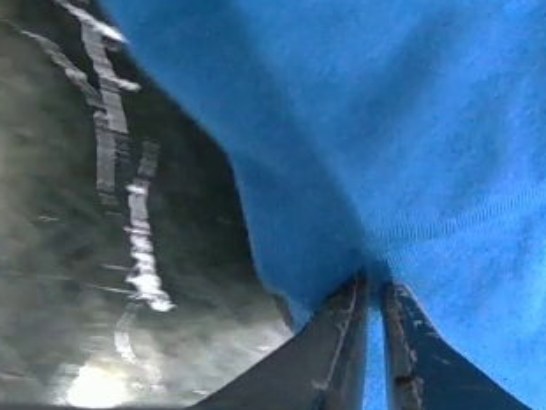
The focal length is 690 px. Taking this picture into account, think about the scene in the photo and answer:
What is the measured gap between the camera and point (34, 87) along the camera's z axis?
0.391 feet

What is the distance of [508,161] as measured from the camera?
0.128 metres

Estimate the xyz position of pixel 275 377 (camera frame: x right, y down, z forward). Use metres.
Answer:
(0.001, 0.022, 0.087)

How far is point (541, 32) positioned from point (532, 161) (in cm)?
2.5

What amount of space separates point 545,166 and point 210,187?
0.214ft

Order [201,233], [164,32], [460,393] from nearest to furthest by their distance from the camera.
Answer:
[460,393], [164,32], [201,233]

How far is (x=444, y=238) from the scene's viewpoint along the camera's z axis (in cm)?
13.3

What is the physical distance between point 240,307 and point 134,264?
2.4 centimetres

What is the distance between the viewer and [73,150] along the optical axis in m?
0.125

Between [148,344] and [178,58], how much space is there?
0.060m

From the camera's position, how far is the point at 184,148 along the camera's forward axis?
0.129 m

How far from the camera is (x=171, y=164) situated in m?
0.130

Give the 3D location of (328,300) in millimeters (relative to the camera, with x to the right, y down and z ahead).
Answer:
(10, 17, 123)

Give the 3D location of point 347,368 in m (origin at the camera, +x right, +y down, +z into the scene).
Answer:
(0.010, 0.022, 0.090)

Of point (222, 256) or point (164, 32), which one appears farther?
point (222, 256)

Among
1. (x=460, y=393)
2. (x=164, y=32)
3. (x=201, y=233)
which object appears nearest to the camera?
(x=460, y=393)

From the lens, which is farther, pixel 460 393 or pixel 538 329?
pixel 538 329

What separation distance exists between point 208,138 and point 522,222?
65 millimetres

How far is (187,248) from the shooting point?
0.451 ft

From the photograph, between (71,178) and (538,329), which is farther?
(538,329)

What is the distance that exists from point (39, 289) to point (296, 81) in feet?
0.200

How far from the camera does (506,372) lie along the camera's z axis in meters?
0.153

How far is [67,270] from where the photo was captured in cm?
13.3
